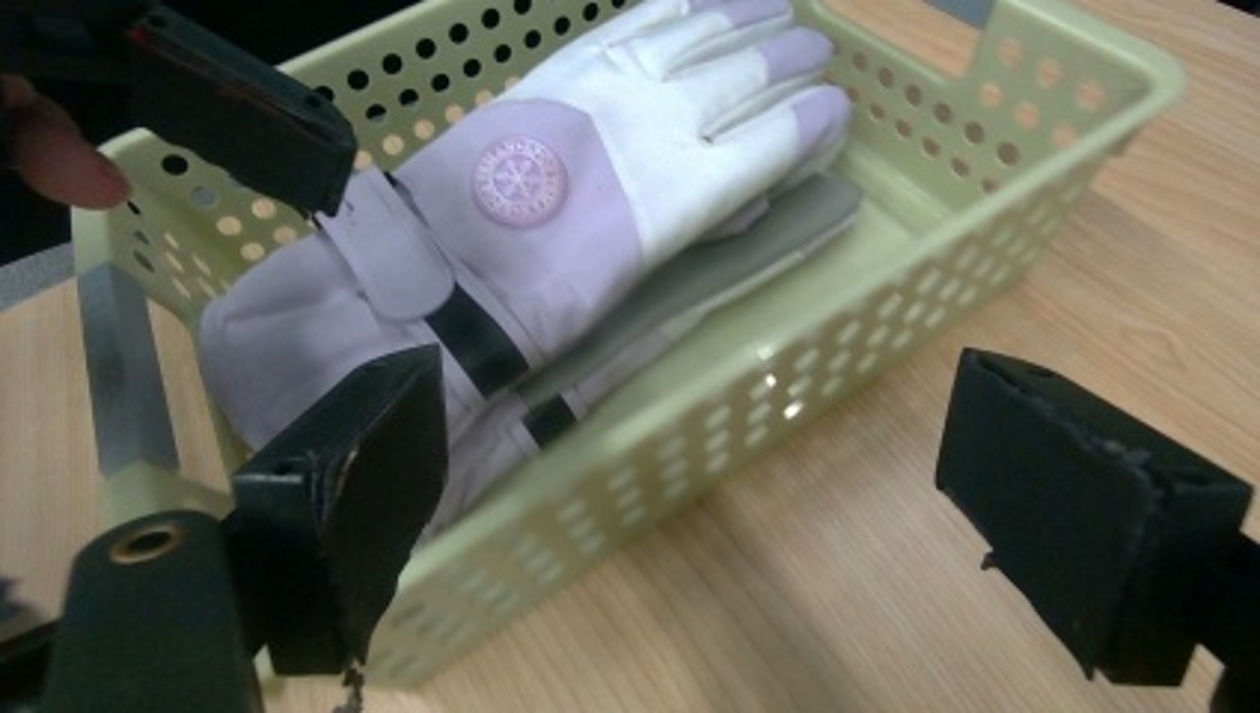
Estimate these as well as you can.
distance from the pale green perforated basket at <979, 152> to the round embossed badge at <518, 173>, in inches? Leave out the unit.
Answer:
6.7
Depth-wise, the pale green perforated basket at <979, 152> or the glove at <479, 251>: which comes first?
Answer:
glove
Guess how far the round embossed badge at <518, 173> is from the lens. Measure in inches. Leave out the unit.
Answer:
8.1
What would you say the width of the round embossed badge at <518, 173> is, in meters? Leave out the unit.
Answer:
0.030
